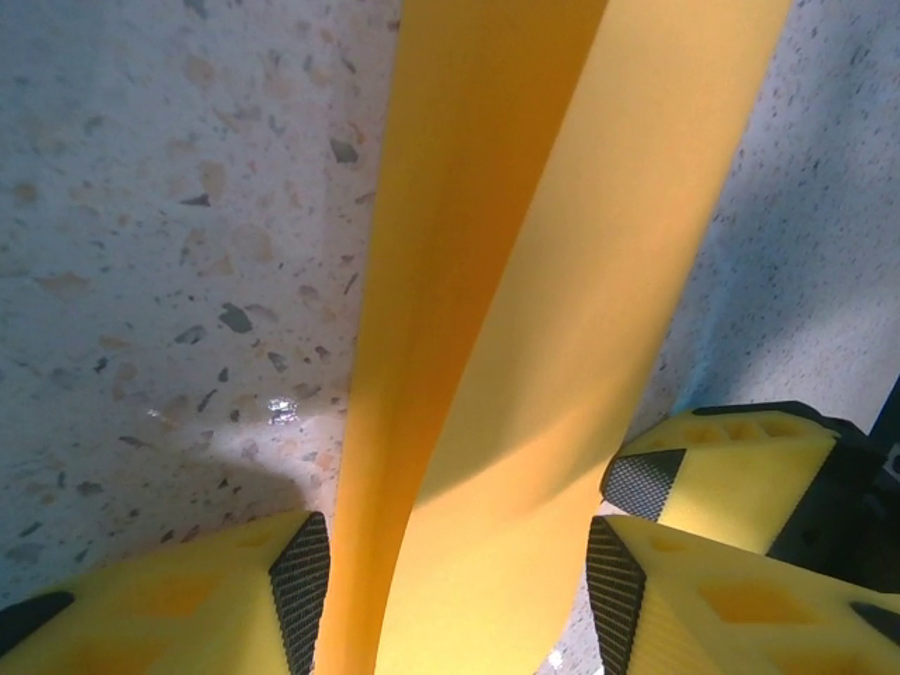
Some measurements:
Horizontal and vertical move so the jaws point at the paper near 536,281? Give it in meters. A rough figure will do. Positive means right and down. Answer: (0.01, -0.04)
The paper near 536,281: how far in front of the fingers, along the direction the hand points? Give it in meters. A rough figure will do. Answer: 0.02
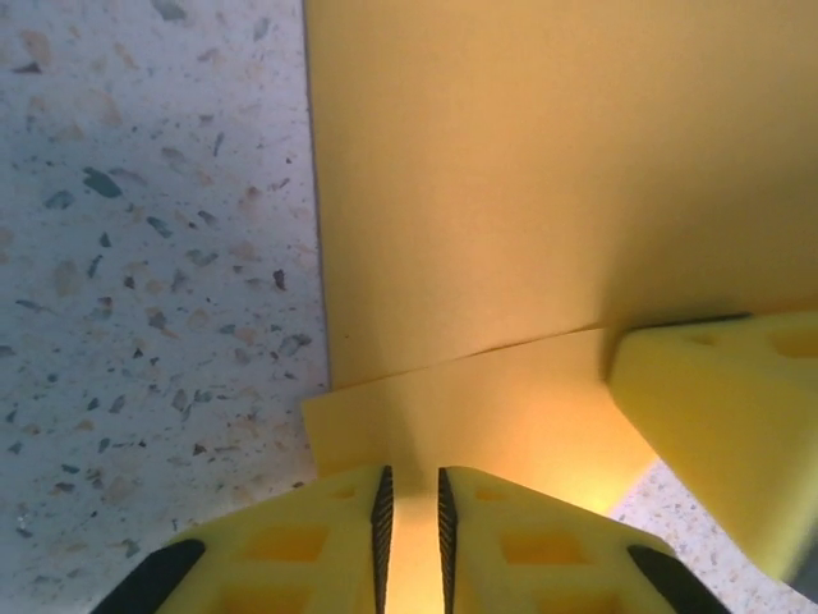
Horizontal and vertical move so the jaws point at the paper near 511,192? Give it in meters. A rough figure will do. Count right and down as positive. Answer: (0.02, -0.05)
The paper near 511,192: how far in front of the fingers, along the direction the hand points? Give it in meters. A rough figure will do. Answer: 0.03
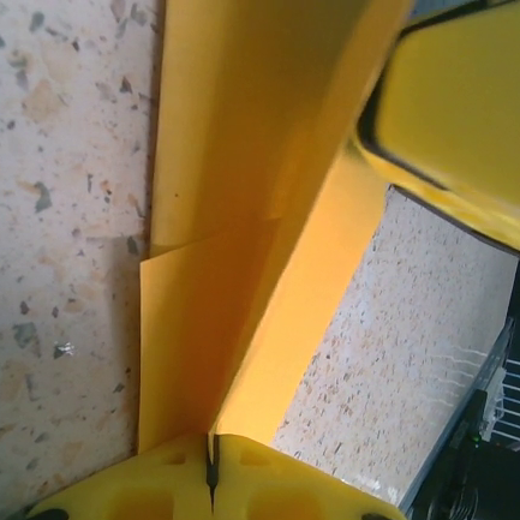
Horizontal and vertical move so the jaws point at the folded layers near 220,240? Give it in meters. A rough figure will do. Use signs: + is right and down. Answer: (0.00, -0.04)
